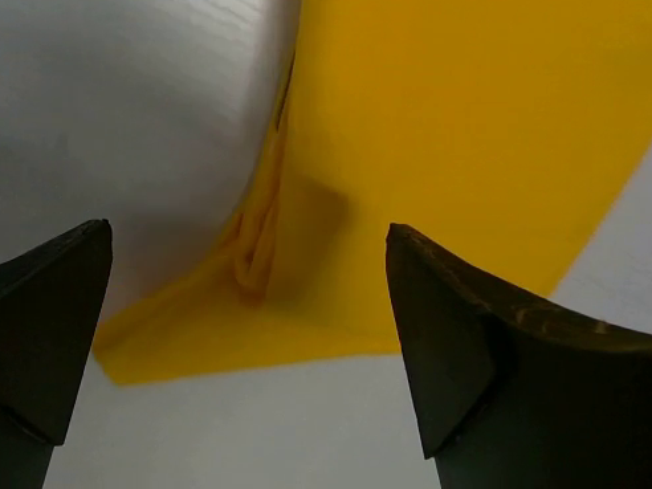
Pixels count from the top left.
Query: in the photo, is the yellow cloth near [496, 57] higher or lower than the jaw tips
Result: Higher
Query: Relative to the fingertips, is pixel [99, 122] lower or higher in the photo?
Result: Higher
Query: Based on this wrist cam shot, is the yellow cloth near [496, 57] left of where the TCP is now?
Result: No
